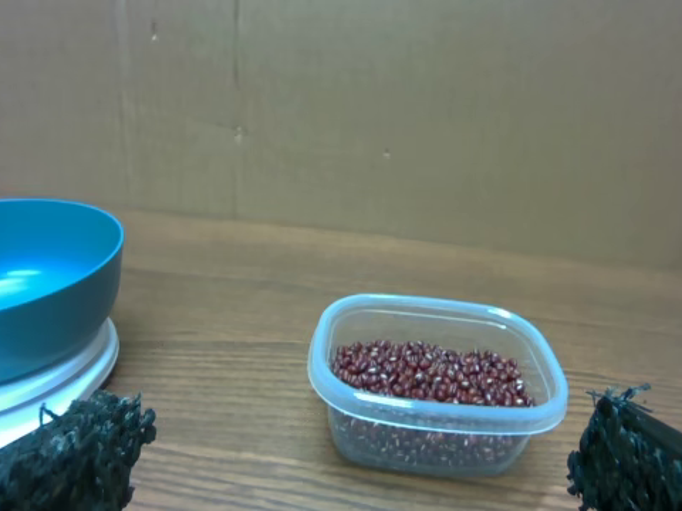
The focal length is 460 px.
Prompt: Is the camera more than 700mm away from the beans seen at (428,372)?
A: Yes B: No
Response: B

Prompt: From the camera, how far is the scale seen at (44,383)?
A: 506mm B: 174mm C: 297mm D: 865mm
Response: C

Prompt: Determine the distance from the bowl seen at (2,290) to the beans seen at (428,372).
A: 667mm B: 328mm
Response: B

